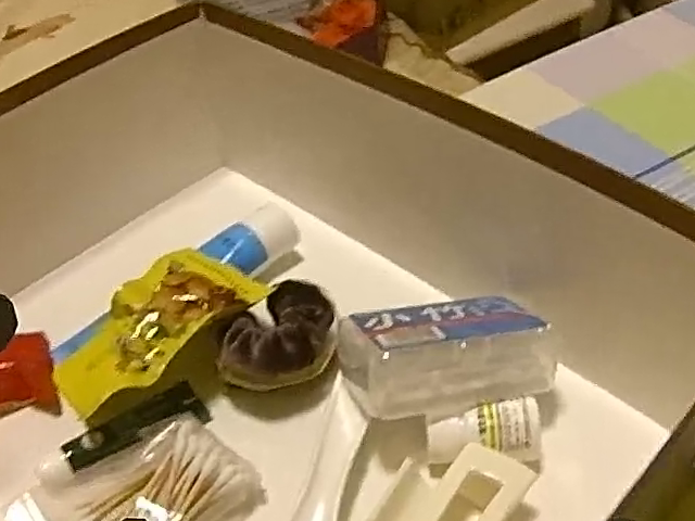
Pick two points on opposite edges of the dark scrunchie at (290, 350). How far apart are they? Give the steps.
Actual size ≈ 5.9 cm
Edges: (226, 380), (332, 305)
Apparent size = √((332 - 226)² + (380 - 305)²) = 130 px
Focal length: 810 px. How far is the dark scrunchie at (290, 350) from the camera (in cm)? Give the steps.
Depth = focal length × actual size / apparent size = 810 × 5.9 / 130 = 36.8 cm
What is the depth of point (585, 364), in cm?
36.7
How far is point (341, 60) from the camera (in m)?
0.37
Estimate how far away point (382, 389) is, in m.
0.33
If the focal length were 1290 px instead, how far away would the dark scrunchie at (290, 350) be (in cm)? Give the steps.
Depth = focal length × actual size / apparent size = 1290 × 5.9 / 130 = 58.5 cm
